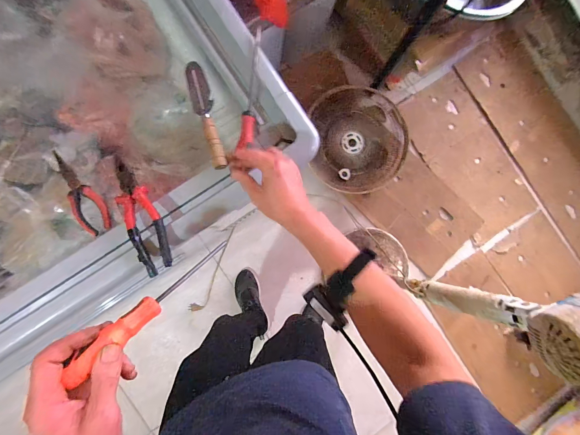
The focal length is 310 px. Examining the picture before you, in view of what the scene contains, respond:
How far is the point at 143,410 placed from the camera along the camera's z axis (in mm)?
1149

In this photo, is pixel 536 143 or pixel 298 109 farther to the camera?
pixel 536 143

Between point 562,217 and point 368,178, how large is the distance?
96.6cm

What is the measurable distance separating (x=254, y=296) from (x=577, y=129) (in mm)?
1644

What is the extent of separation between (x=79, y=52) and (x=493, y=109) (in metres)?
1.57

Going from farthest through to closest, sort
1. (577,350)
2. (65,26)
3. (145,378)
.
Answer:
1. (145,378)
2. (65,26)
3. (577,350)

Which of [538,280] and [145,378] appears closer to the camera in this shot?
[145,378]

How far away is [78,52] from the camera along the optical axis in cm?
61.9

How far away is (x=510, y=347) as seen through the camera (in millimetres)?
1378

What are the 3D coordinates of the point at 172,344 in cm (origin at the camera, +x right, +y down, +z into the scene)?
(-46.5, 50.6, 122.7)

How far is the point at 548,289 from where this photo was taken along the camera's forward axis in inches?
50.67

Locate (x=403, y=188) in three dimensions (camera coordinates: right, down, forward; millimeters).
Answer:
(482, -125, 1316)

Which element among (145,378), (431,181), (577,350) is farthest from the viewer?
(431,181)

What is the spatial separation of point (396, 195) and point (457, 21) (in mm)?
670

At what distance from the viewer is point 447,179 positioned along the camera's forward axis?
1.43 metres

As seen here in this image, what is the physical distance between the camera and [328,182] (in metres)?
1.33

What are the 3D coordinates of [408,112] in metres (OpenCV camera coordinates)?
(0.539, -0.477, 1.405)

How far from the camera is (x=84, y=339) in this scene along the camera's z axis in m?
0.30

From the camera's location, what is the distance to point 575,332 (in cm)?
42.1

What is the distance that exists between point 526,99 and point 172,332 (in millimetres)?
1837

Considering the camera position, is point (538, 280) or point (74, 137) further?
point (538, 280)

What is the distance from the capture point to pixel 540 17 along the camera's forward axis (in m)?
1.28

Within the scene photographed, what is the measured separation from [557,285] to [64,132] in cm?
175.8
